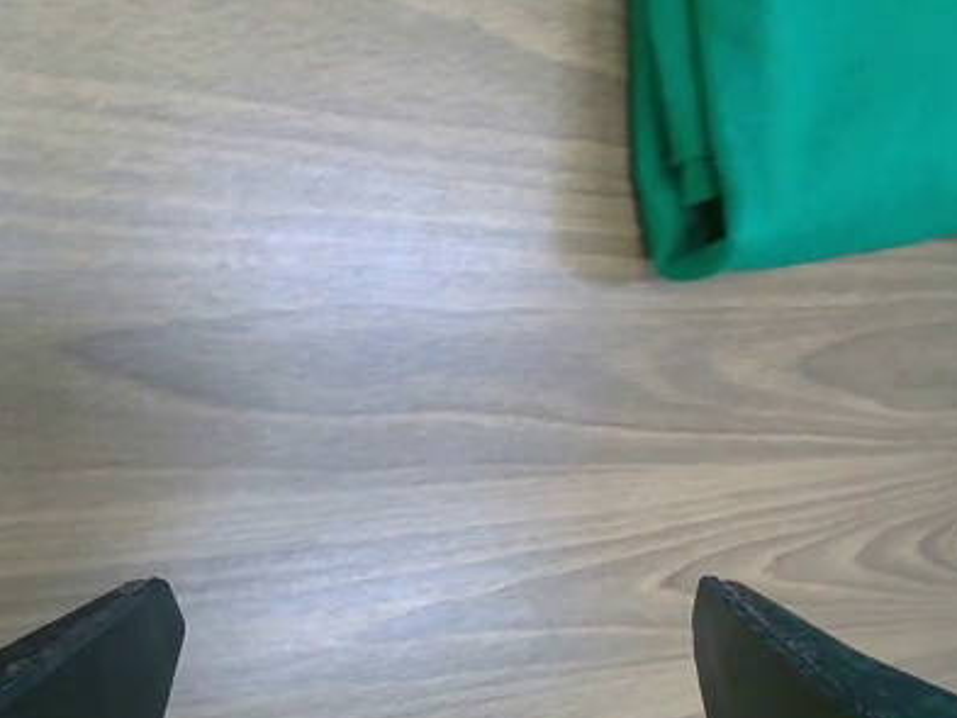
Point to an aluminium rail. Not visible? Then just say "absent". absent
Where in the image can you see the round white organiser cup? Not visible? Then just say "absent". absent
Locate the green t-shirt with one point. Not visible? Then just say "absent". (x=894, y=69)
